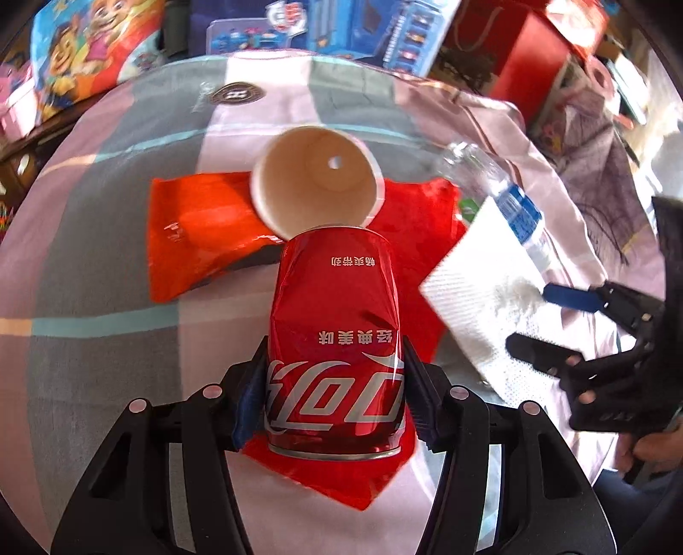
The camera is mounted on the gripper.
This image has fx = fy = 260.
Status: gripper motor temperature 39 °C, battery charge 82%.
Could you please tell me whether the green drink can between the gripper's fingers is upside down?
The can is red, not green.
How long would a straight line from the red can located at (335, 325) to pixel (525, 368) be (cm)? A rough figure will do. Number only.
15
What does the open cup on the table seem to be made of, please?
The cup seems to be made of paper.
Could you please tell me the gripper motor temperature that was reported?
39 °C
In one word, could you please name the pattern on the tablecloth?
Plaid
